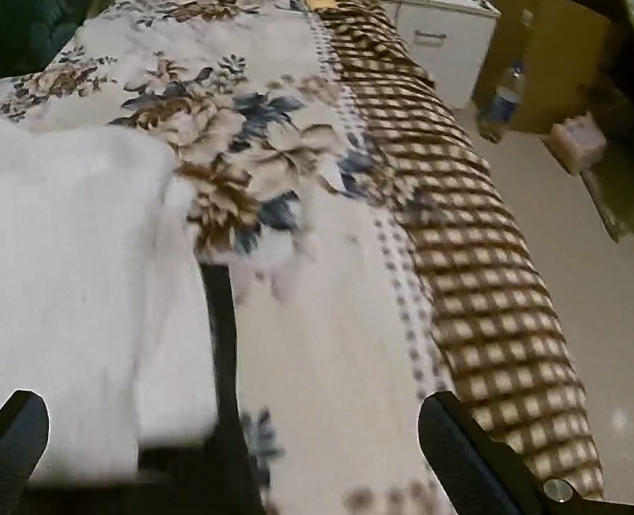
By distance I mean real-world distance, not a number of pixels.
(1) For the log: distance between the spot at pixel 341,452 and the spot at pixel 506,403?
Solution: 18.5 cm
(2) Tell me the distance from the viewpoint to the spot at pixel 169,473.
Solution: 31.9 cm
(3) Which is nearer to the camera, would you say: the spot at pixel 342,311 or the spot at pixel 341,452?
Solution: the spot at pixel 341,452
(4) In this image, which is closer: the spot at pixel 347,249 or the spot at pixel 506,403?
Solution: the spot at pixel 506,403
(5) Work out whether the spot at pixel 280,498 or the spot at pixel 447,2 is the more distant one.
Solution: the spot at pixel 447,2
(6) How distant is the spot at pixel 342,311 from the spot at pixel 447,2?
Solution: 121.6 cm
